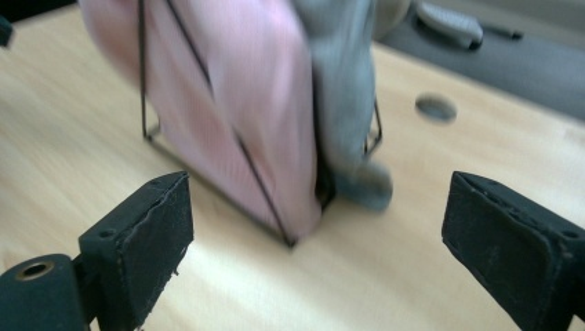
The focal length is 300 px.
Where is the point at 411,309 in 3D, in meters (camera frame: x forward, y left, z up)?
(0.213, -0.086, -0.103)

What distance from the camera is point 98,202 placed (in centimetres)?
25.6

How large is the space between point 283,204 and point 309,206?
0.02 meters

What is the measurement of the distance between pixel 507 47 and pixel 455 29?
1.062ft

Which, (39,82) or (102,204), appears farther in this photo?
(39,82)

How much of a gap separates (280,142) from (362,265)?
0.12 metres

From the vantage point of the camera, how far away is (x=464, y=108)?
361 millimetres

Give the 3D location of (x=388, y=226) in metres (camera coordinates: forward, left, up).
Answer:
(0.255, -0.082, -0.053)

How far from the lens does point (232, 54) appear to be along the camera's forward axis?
0.470ft

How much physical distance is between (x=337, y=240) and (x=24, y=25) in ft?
1.76

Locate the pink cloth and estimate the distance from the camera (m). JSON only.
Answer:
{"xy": [233, 104], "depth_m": 0.160}

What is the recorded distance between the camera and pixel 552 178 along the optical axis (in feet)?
0.98

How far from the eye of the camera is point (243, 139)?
18.2cm

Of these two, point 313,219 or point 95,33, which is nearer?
point 95,33

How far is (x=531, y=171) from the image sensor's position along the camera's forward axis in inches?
11.89

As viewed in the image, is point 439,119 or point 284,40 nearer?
point 284,40

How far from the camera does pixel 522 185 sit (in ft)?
0.95

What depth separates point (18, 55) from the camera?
1.266ft
